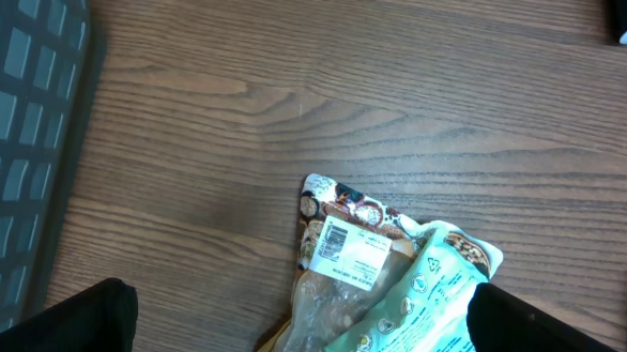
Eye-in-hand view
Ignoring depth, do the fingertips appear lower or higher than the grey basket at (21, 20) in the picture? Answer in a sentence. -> The fingertips are lower in the picture.
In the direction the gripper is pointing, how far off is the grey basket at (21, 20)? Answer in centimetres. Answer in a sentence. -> Measured along the approach axis, the fingertips are short of the grey basket at (21, 20) by 13.6 centimeters.
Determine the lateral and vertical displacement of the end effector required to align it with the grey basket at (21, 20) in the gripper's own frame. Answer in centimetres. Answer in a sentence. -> Depth aside, aligning with the grey basket at (21, 20) needs a move of 15.2 centimeters left and 6.6 centimeters up.
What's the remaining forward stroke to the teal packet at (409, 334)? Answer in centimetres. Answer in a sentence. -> Moving straight along its axis, the tool tip reaches the level of the teal packet at (409, 334) after 8.4 centimeters.
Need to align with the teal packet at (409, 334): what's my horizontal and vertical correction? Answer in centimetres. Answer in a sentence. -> The planar move that aligns the end effector with the teal packet at (409, 334) is 7.2 centimeters right and 11.6 centimeters down.
